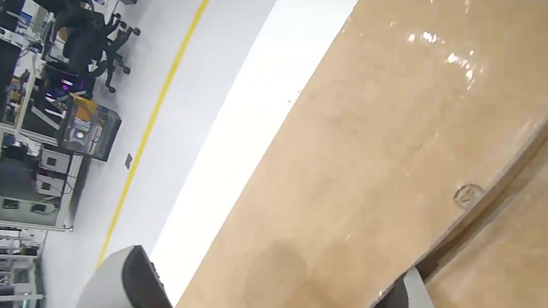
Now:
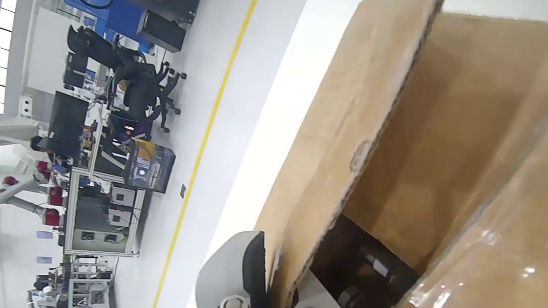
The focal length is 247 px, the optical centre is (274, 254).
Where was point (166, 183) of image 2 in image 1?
[109, 150]
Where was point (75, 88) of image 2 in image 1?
[6, 32]
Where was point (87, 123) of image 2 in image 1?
[17, 73]
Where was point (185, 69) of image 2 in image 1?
[139, 24]
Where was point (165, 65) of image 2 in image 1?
[116, 17]
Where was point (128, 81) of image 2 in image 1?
[71, 30]
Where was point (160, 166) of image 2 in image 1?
[102, 129]
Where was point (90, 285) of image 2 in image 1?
[13, 262]
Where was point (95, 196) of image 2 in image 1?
[21, 158]
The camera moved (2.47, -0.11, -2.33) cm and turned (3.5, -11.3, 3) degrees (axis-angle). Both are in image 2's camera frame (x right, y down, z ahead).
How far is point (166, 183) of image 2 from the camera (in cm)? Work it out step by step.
In image 1: (109, 150)
Lens distortion: too large to triangulate
Depth ≈ 286.9 cm
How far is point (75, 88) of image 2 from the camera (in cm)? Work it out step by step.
In image 1: (6, 32)
Lens distortion: too large to triangulate
Depth ≈ 409.0 cm
